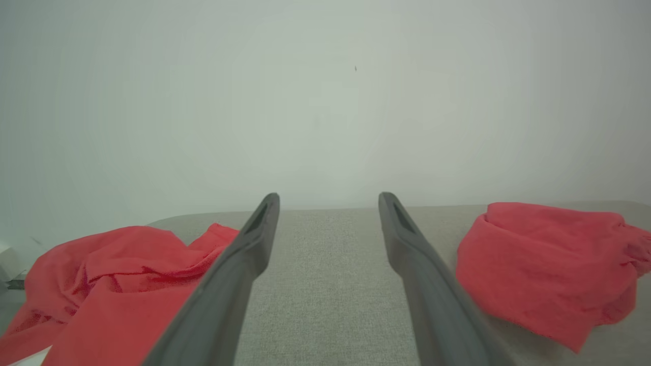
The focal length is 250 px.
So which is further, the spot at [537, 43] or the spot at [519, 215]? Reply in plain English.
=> Farther: the spot at [537, 43]
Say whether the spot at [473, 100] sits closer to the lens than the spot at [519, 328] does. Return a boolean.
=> False
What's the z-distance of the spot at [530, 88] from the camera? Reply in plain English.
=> Roughly 0.545 metres.
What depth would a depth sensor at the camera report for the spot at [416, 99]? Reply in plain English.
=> Maybe 0.547 metres.
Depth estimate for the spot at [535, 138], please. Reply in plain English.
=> About 0.590 metres.
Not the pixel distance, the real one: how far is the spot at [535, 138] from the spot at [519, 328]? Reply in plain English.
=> About 0.553 metres, straight-line.
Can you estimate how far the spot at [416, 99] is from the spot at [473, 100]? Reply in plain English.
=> I get 0.133 metres.
